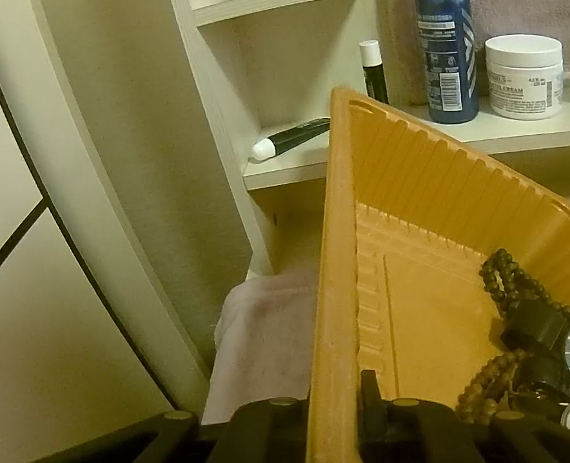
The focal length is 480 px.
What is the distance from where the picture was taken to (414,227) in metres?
0.32

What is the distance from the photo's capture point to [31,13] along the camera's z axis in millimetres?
342

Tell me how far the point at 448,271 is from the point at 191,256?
1.059 feet

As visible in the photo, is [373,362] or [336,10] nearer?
[373,362]

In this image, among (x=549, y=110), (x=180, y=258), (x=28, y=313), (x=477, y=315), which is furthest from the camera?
(x=180, y=258)

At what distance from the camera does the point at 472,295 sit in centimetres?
28.3

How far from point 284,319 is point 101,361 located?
246mm

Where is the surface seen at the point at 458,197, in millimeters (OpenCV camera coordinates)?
(117, -24, 309)

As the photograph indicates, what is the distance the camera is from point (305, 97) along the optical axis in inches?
16.20

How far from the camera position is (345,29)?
37.4 centimetres

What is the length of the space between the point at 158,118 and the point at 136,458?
41.1 cm

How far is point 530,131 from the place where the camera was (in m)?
0.32

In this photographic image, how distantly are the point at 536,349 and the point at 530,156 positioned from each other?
246mm

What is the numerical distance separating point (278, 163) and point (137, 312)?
0.27 metres

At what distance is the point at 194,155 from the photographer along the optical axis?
464 millimetres

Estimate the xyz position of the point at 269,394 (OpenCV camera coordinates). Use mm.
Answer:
(-11, 105, 299)

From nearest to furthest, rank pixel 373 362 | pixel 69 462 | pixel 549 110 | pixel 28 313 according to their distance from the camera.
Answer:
pixel 69 462 < pixel 373 362 < pixel 549 110 < pixel 28 313

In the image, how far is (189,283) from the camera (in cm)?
55.9

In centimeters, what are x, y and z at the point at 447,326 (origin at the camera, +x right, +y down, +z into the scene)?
(8.8, 5.2, 24.7)

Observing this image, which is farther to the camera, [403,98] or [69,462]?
[403,98]

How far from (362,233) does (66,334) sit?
1.037 feet

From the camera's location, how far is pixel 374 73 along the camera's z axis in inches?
13.73
